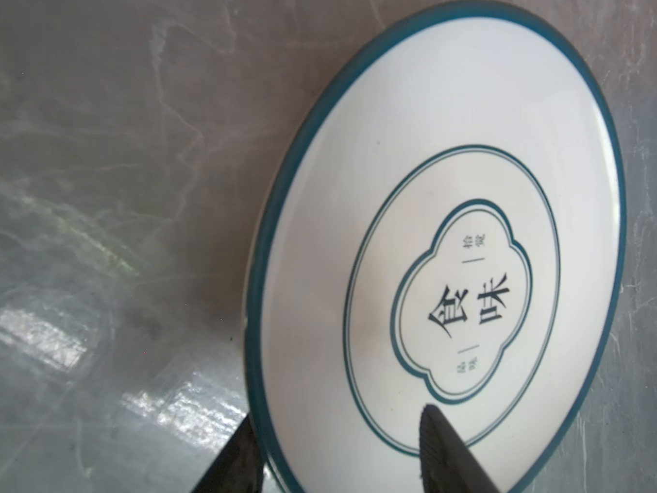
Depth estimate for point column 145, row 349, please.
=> 11.5 cm
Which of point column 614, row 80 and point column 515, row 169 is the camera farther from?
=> point column 614, row 80
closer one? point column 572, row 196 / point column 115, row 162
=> point column 115, row 162
